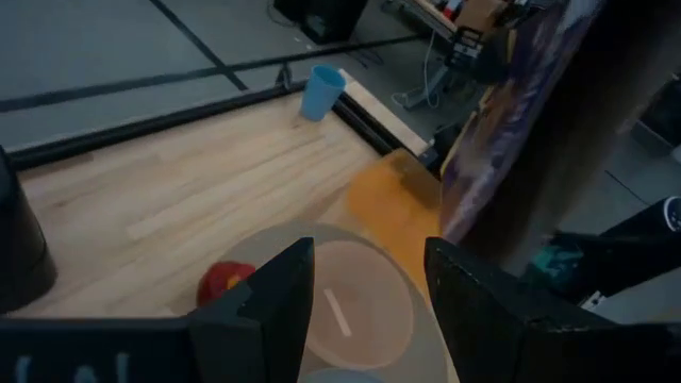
Find the depth of the spot at pixel [316, 57]. Answer in centimeters. Roughly is fine. Answer: 301cm
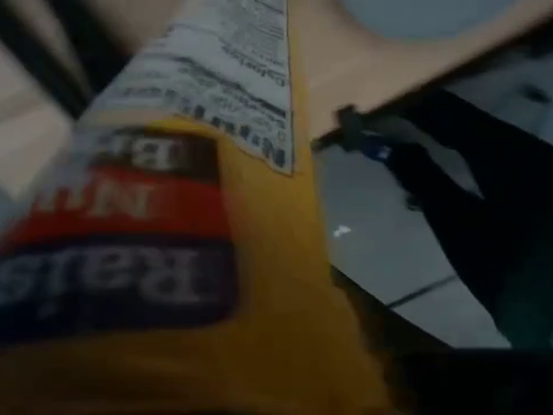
Find the depth of the spot at pixel [378, 55]. Answer in centimeters. Roughly is fine. Answer: 39cm
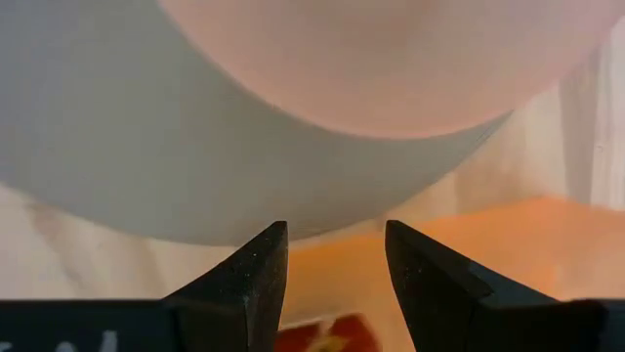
Find the depth of the spot at pixel [467, 299]. Answer in centimeters. Roughly is fine. Answer: 6cm
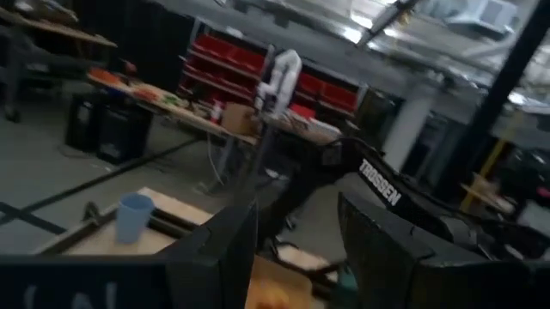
Find the depth of the spot at pixel [340, 39]. Answer in centimeters. Roughly is fine. Answer: 475cm
